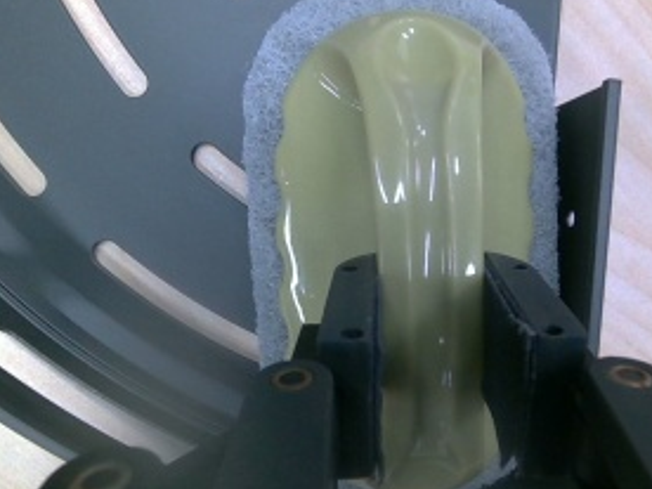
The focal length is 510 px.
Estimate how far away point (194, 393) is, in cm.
15.6
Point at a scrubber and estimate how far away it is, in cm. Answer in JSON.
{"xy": [400, 109], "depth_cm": 9.1}
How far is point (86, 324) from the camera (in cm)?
15.1
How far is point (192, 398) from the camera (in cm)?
15.6
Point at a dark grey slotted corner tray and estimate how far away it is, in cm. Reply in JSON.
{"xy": [15, 279], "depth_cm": 14.7}
